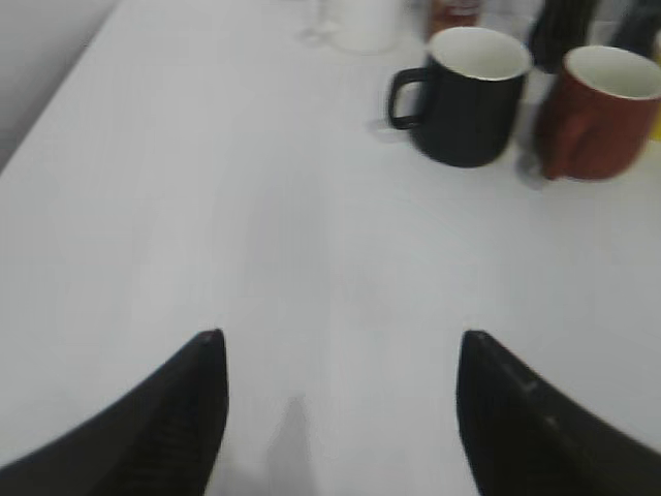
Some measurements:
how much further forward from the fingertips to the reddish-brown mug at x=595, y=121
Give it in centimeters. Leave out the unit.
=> 29.6
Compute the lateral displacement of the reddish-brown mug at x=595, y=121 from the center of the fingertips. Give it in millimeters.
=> right 197
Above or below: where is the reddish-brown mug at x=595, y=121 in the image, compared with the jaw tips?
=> above
